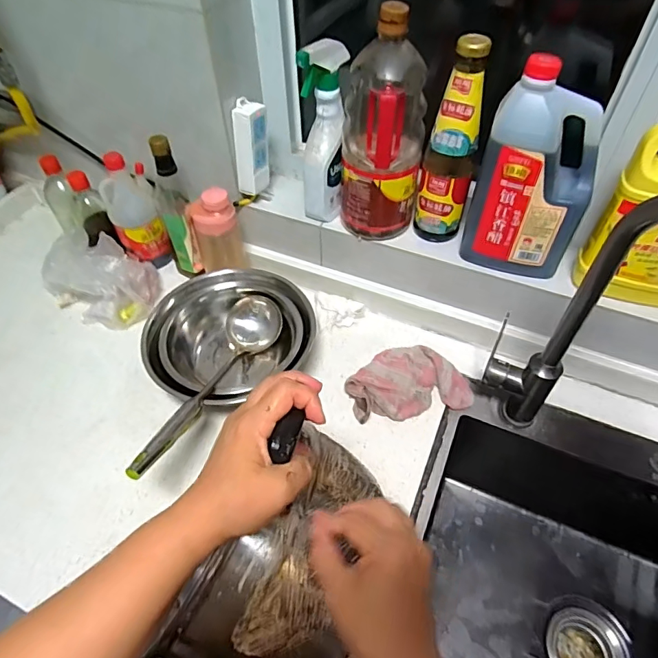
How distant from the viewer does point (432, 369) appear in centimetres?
68.3

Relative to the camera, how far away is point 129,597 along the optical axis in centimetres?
26.9

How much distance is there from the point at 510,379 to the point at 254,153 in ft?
1.623

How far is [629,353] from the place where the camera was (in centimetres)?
68.1

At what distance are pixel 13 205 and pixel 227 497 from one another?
0.946 meters

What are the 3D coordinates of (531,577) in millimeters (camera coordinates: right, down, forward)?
(317, 391, 720)

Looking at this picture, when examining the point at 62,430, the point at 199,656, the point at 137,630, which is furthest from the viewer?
the point at 62,430

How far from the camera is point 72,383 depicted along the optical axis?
0.701 m

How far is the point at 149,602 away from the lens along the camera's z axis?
27.4 centimetres

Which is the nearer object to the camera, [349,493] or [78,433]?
[349,493]

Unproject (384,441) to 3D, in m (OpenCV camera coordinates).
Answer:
(0.078, 0.158, 0.645)

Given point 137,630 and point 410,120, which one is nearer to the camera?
point 137,630

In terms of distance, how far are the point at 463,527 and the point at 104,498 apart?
1.808 ft

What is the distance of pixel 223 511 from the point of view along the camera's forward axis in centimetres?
28.9

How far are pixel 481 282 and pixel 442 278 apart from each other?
0.061 meters

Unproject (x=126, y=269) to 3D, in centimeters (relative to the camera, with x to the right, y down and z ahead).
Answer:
(-32.3, -9.4, 73.0)

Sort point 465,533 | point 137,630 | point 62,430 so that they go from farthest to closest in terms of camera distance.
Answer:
point 465,533, point 62,430, point 137,630

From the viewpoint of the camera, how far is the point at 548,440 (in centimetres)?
64.2

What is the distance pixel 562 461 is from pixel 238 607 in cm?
75.5

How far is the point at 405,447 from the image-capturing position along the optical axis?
64.0 cm

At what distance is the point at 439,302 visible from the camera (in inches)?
29.60

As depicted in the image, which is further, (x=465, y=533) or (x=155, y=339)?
(x=465, y=533)

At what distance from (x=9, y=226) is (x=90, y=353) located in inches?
16.72
